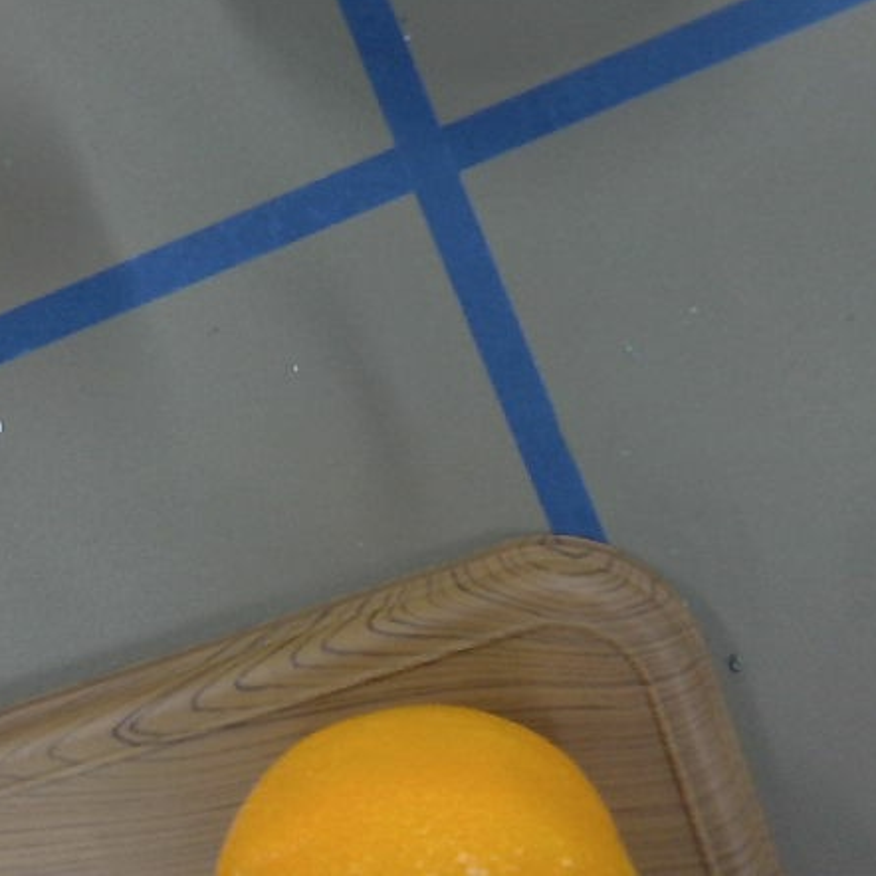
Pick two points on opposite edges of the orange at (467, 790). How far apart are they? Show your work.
Actual size ≈ 5.8 cm
Edges: (254, 790), (595, 790)
Size in pixels = 595 − 254 = 341 px
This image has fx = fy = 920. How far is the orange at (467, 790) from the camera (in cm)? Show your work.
Depth = focal length × actual size ÷ size in pixels = 920 × 5.8 ÷ 341 = 15.6 cm
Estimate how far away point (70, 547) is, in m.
0.20
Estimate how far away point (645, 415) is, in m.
0.19
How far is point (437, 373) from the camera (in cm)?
19.3
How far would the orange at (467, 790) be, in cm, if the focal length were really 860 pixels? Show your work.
Depth = focal length × actual size ÷ size in pixels = 860 × 5.8 ÷ 341 = 14.6 cm
